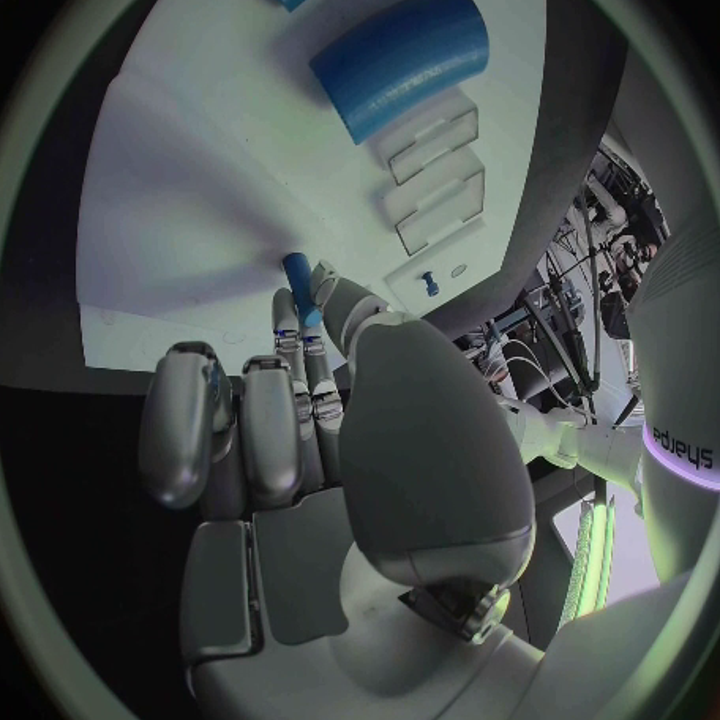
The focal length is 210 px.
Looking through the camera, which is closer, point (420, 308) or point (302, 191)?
point (302, 191)

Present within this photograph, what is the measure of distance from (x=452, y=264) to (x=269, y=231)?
0.19 m

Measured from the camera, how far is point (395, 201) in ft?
0.39

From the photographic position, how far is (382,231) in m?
0.15

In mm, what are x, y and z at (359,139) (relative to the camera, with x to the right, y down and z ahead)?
(0, -65, 62)

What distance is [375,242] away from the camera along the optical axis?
0.526 feet

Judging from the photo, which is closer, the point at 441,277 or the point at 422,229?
the point at 422,229

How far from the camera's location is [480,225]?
175mm

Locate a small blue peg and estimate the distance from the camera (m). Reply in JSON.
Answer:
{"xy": [299, 285], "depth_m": 0.124}

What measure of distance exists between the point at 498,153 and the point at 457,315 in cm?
33.0

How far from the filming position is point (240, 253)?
112 millimetres

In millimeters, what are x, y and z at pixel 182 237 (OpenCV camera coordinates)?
(-96, -53, 84)

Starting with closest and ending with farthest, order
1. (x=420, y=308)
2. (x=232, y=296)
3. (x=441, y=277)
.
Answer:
(x=232, y=296) < (x=441, y=277) < (x=420, y=308)

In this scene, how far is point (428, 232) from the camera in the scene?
14.2cm

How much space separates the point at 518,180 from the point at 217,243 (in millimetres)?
241

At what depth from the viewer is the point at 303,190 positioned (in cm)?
10.1

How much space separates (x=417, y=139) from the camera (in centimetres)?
8.6

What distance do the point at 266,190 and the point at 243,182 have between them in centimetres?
1.2
